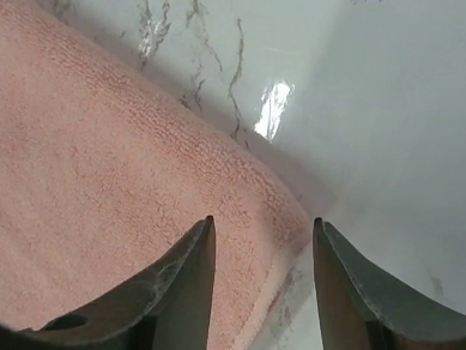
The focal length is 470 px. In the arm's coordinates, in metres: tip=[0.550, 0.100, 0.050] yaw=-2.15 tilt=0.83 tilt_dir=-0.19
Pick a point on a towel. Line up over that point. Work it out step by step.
Towel: pixel (48, 173)
Going straight down, the gripper lands at: (292, 216)
Error right in the image ≈ -0.126 m
Error up in the image ≈ 0.011 m
Image right, in the arm's axes = (cos(yaw), sin(yaw)) = (cos(-2.15), sin(-2.15)) = (-0.547, -0.837)
Image up, in the arm's axes = (-sin(yaw), cos(yaw)) = (0.837, -0.547)
Move = error right * image right + error up * image up = -0.126 * (-0.547, -0.837) + 0.011 * (0.837, -0.547) = (0.078, 0.099) m
New position = tip + move = (0.550, 0.100) + (0.078, 0.099) = (0.628, 0.199) m
Distance to move = sqrt(0.078^2 + 0.099^2) = 0.126 m
Already lined up (within 0.02 m)? 0.126 >= 0.02, so no
